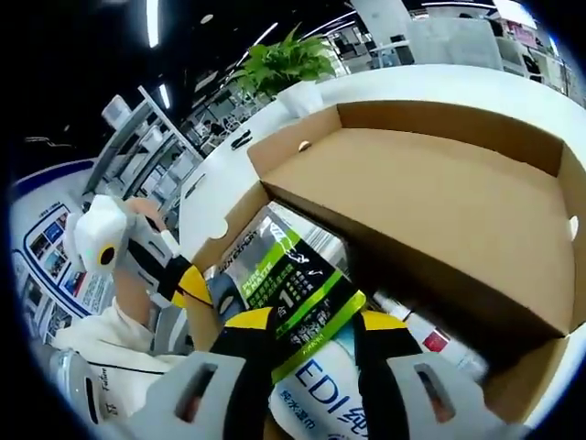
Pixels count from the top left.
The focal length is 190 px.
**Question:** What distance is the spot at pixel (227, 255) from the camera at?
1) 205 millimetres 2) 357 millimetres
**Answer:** 1

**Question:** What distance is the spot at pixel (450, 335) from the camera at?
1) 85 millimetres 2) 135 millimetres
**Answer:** 1

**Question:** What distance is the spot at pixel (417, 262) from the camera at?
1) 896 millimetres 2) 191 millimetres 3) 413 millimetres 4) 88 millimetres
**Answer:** 4

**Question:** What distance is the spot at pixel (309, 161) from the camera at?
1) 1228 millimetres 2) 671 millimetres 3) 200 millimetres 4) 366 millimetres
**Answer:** 3

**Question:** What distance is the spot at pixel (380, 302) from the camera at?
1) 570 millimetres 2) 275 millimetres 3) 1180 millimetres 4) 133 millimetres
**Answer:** 4

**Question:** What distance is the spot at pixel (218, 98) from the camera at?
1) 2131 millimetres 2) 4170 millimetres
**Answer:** 2

